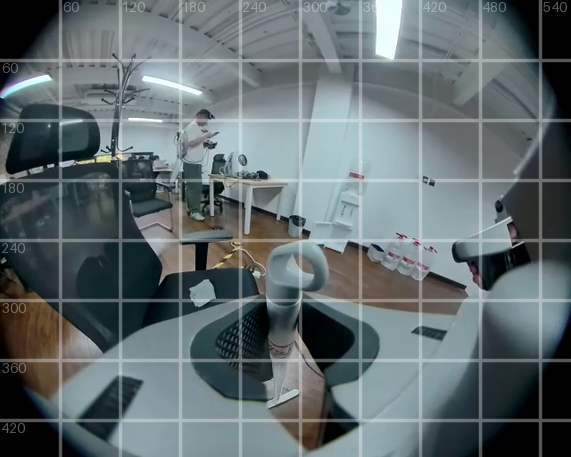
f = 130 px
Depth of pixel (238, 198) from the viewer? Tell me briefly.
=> It's 3.26 m away.
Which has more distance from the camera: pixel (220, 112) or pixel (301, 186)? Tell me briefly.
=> I'd go with pixel (220, 112).
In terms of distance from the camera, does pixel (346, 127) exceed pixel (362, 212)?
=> no
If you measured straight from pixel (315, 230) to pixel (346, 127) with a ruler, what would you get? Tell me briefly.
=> 1.63 m
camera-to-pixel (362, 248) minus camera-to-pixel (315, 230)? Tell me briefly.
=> 0.29 m farther.
